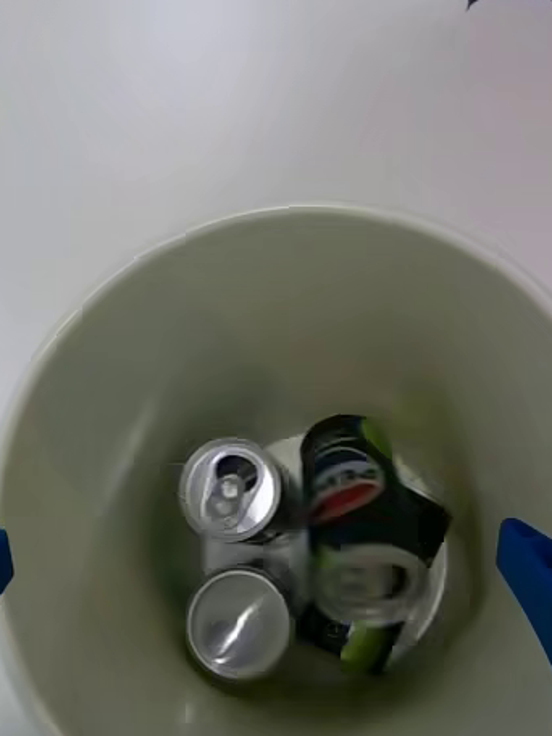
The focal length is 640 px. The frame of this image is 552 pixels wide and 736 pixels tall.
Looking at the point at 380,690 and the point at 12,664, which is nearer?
the point at 12,664

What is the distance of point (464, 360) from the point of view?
265 millimetres

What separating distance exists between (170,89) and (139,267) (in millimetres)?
387

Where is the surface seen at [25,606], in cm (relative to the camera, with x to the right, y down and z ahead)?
(-8.0, 7.6, 20.0)

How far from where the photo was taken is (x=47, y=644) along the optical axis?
201mm

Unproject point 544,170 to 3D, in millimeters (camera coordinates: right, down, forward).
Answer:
(208, -153, 492)

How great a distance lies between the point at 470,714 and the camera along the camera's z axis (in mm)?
226

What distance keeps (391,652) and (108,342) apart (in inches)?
8.87

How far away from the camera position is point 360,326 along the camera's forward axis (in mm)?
289

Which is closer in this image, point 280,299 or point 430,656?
point 280,299

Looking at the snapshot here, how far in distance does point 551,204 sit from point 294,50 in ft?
0.862

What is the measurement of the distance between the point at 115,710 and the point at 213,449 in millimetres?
131

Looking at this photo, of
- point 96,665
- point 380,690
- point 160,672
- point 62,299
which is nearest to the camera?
point 96,665

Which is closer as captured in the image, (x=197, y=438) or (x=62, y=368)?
(x=62, y=368)

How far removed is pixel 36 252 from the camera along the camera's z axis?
1.674ft

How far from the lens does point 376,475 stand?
31.2cm

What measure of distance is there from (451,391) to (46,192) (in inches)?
15.73

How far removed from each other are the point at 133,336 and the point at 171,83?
0.393m

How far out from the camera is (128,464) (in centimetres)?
29.0

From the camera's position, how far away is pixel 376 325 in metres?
0.284

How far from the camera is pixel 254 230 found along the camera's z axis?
0.245 metres

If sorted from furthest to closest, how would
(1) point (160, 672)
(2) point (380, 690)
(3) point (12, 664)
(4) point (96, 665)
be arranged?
(2) point (380, 690) → (1) point (160, 672) → (4) point (96, 665) → (3) point (12, 664)

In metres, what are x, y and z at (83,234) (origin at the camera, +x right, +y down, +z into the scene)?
(-0.157, -0.109, 0.512)
